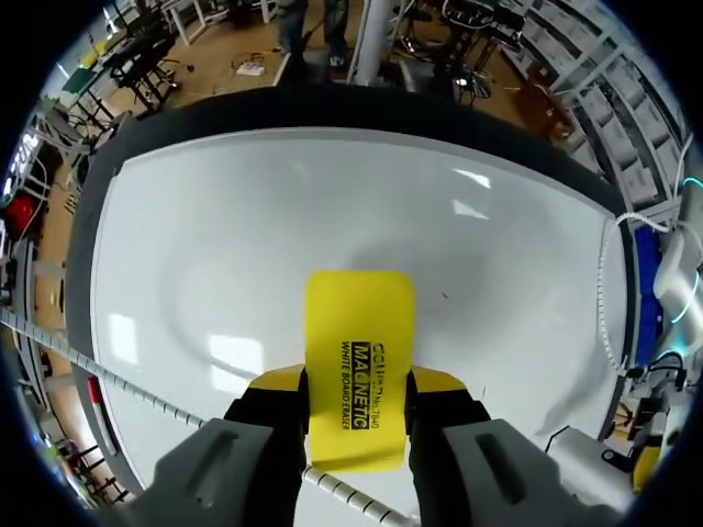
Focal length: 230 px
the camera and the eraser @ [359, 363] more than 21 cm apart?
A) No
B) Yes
A
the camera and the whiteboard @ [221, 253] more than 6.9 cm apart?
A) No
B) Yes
B
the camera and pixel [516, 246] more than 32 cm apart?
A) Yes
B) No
B
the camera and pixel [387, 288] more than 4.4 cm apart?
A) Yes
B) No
A
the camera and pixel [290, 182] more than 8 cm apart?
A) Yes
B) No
A
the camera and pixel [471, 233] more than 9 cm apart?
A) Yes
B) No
A
